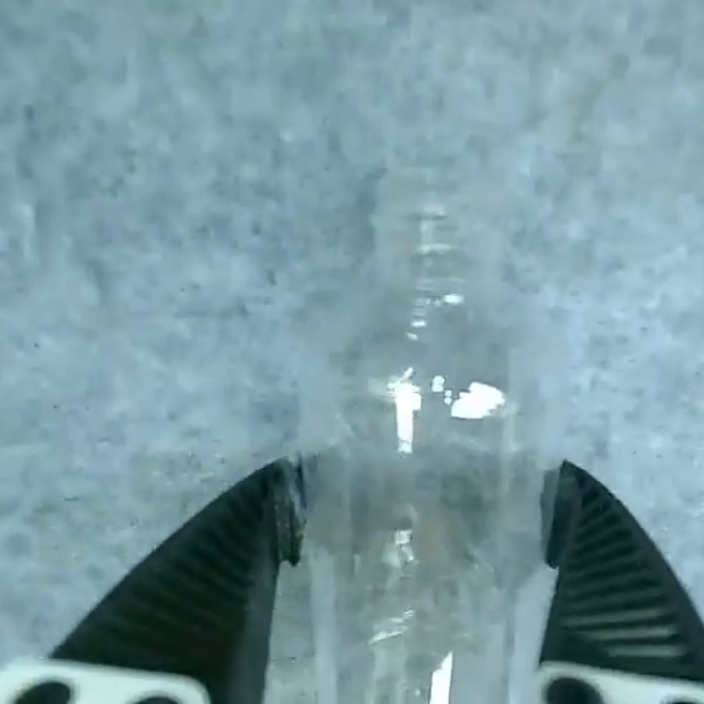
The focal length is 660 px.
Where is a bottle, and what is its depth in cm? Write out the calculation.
Pixel: (426, 546)
Endpoints: (338, 435), (537, 438)
Apparent size = √((537 - 338)² + (438 - 435)²) = 199 px
True size ≈ 3.7 cm
Depth = focal length × true size / apparent size = 660 × 3.7 / 199 = 12.3 cm
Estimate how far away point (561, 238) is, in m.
0.110
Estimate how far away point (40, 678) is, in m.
0.071
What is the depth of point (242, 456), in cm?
13.5
